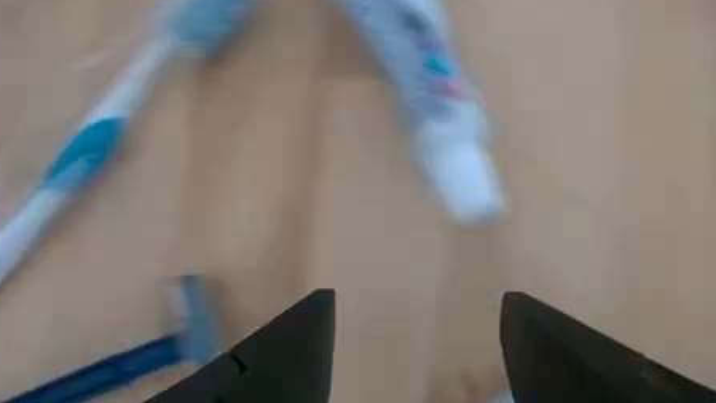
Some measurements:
Input: Which of the tube located at [417, 59] or the razor located at [115, 362] would come nearer the other if slid rightward in the camera's view?
Output: the razor
Input: If the tube located at [417, 59] tows the blue toothbrush located at [83, 171] behind it, which way is the pair heading in the image, left or right?
Output: right
